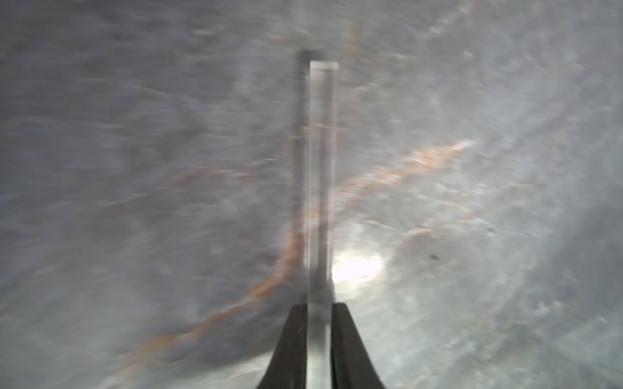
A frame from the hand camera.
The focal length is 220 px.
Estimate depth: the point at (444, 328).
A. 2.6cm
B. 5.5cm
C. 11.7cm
C
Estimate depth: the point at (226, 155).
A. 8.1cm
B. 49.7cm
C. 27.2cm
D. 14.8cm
A
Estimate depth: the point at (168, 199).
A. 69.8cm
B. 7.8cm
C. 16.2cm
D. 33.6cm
B
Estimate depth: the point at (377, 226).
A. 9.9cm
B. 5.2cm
A
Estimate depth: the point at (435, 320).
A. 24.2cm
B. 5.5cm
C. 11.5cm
C
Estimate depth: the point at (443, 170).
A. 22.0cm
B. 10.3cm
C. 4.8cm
B
